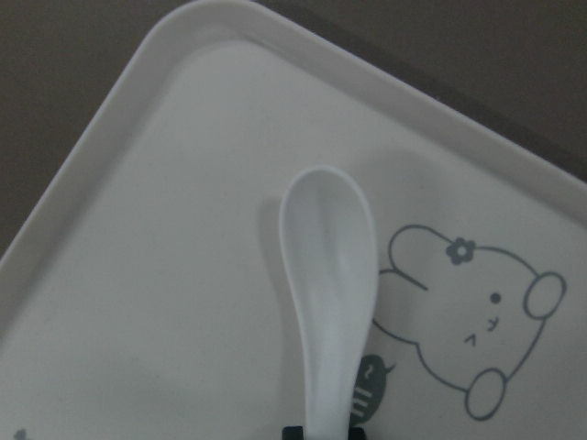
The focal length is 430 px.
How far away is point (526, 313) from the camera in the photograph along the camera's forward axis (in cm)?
15.5

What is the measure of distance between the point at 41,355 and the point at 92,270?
0.04 meters

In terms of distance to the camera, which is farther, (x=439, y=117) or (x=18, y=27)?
(x=18, y=27)

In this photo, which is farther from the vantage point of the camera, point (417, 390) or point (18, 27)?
point (18, 27)

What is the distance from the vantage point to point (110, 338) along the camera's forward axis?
0.17 metres

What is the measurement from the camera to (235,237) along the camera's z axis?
167 mm

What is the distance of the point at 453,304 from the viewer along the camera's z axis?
0.16 meters

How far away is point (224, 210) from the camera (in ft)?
0.55

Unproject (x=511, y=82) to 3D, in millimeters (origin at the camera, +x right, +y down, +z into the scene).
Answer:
(85, -55, 166)

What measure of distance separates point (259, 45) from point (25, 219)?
0.12m

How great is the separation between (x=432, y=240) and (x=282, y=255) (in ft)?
0.18

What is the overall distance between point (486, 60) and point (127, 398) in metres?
0.19

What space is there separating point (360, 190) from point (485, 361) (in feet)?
0.25

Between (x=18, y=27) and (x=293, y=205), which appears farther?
(x=18, y=27)

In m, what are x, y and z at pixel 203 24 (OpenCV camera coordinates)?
(-0.037, -0.080, 0.173)

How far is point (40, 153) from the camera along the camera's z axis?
180mm

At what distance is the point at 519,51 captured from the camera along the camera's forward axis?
167 millimetres

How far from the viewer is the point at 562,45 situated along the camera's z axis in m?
0.17

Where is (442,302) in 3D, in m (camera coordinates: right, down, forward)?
(0.055, 0.030, 0.158)

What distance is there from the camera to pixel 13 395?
0.552 ft

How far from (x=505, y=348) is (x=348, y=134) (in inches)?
3.87
